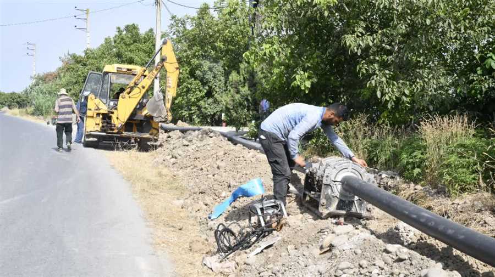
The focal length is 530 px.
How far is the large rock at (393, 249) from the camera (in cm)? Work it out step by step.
Endpoints: (385, 245), (400, 247)
Real size ≈ 13.6 cm
Size in the image = √((400 - 385)² + (247 - 245)²) = 15 px
Depth = focal length · real size / size in the image = 530 · 13.6 / 15 = 480.5 cm
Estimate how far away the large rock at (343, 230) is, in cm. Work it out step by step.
Endpoints: (333, 230), (354, 228)
Real size ≈ 22.9 cm
Size in the image = √((354 - 333)² + (230 - 228)²) = 21 px
Depth = focal length · real size / size in the image = 530 · 22.9 / 21 = 578.0 cm
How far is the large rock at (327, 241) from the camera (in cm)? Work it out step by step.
Endpoints: (332, 233), (322, 249)
Real size ≈ 18.8 cm
Size in the image = √((332 - 322)² + (249 - 233)²) = 19 px
Depth = focal length · real size / size in the image = 530 · 18.8 / 19 = 524.4 cm
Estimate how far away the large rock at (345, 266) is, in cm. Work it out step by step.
Endpoints: (337, 267), (352, 264)
Real size ≈ 13.5 cm
Size in the image = √((352 - 337)² + (267 - 264)²) = 15 px
Depth = focal length · real size / size in the image = 530 · 13.5 / 15 = 477.0 cm
